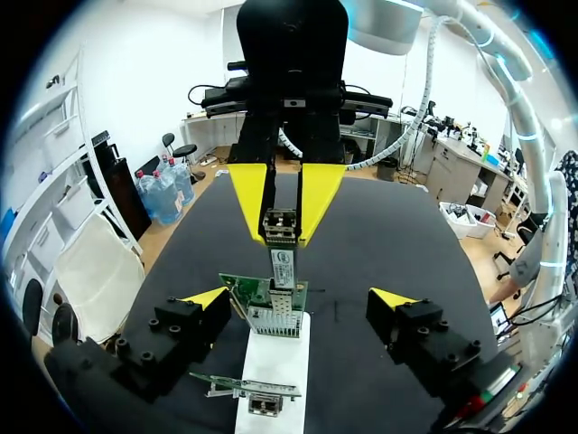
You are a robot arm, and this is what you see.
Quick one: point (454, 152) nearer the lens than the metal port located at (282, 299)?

no

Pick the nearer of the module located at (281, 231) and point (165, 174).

Between the module located at (281, 231) and point (165, 174), the one closer to the camera is the module located at (281, 231).

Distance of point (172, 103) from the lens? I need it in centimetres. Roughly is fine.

Point (172, 103) lies at roughly 170 cm from the camera.

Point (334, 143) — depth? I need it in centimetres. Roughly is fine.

Point (334, 143) is at a depth of 12 cm.

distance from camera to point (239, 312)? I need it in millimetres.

The camera sees point (239, 312) at a depth of 175 mm.

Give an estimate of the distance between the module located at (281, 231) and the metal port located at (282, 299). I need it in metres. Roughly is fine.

From the module located at (281, 231) to the metal port located at (282, 299) it is 0.07 m.

